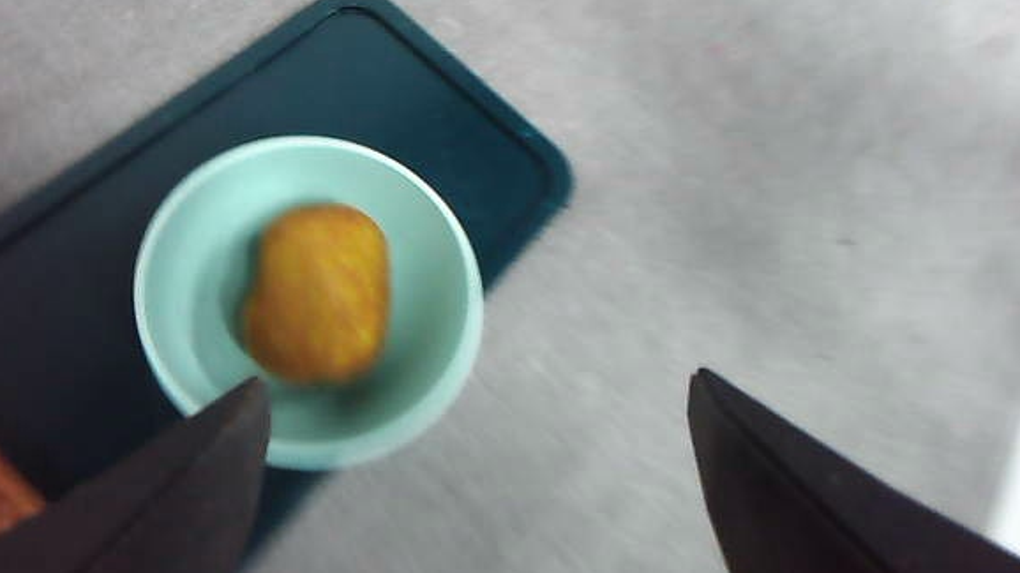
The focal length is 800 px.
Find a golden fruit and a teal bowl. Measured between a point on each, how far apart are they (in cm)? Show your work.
Golden fruit: at (315, 290), depth ≈ 30.2 cm
Teal bowl: at (187, 242), depth ≈ 30.5 cm
Gap across the image ≈ 5.2 cm
Depth gap = 30.5 − 30.2 = 0.3 cm
Distance = √(gap across the image² + depth gap²) = √(5.2² + 0.3²) = 5.2 cm
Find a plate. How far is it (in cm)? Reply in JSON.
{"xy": [429, 371], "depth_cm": 30.4}
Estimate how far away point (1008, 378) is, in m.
0.44
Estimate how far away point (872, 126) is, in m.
0.50
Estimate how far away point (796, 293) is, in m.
0.42
